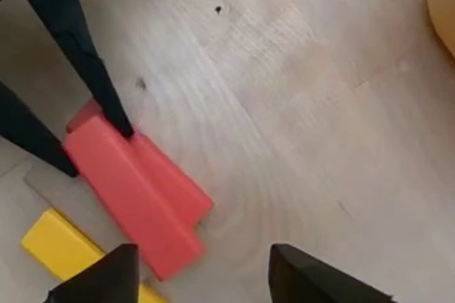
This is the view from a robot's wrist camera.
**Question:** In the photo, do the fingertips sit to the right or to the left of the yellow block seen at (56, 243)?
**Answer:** right

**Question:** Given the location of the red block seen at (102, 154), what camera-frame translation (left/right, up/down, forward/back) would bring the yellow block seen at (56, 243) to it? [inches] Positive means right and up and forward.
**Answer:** (0.9, 1.6, -0.4)

